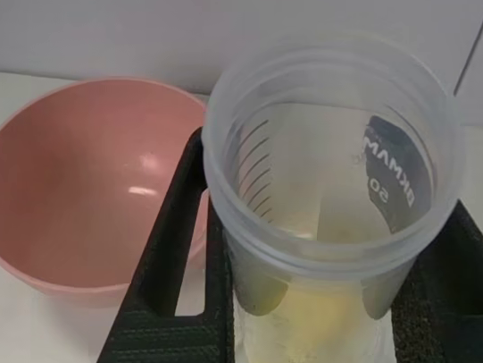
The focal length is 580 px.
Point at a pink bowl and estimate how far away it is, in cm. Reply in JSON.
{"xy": [75, 167], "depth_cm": 38.9}
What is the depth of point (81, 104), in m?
0.37
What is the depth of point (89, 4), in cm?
41.2
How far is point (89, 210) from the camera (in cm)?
38.9
